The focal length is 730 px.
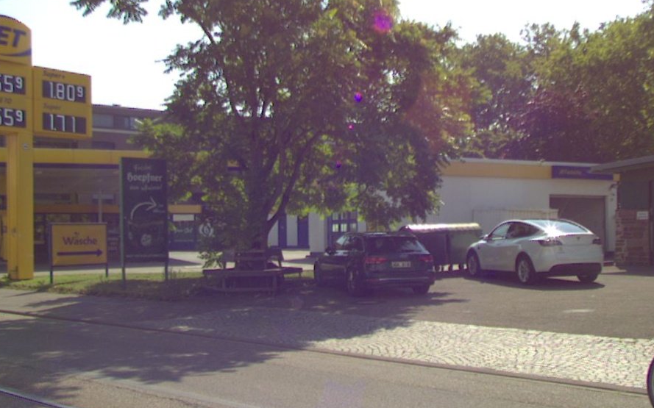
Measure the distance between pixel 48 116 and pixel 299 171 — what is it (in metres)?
8.33

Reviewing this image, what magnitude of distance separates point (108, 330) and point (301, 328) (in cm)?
330

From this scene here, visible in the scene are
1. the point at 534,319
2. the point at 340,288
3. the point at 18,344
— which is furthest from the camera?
the point at 340,288

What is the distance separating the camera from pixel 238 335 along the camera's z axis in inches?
450

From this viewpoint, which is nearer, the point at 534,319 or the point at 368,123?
the point at 534,319

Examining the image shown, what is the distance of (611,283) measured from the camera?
1824cm

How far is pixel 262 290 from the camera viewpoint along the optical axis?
17.1 m

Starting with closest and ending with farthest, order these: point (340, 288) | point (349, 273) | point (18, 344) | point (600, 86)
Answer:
point (18, 344) < point (349, 273) < point (340, 288) < point (600, 86)

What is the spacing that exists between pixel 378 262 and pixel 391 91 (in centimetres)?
587

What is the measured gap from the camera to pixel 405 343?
10234mm

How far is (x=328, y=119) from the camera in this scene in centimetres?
1370

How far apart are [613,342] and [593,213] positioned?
3053 centimetres

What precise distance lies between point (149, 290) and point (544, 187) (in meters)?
22.6

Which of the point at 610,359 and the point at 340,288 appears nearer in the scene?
the point at 610,359

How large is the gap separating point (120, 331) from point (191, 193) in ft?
33.2

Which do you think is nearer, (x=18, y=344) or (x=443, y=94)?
(x=18, y=344)

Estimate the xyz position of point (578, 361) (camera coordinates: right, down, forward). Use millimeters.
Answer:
(3022, 1839, 8826)

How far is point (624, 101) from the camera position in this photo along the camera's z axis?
47.1 meters

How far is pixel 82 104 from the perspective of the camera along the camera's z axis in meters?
24.1

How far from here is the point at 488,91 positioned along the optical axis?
19.6m

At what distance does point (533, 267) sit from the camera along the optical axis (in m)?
18.1

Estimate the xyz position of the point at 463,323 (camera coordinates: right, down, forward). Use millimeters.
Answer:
(2226, 1895, 11988)

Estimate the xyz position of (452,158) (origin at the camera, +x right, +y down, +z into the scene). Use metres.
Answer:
(2.99, -1.04, 17.52)
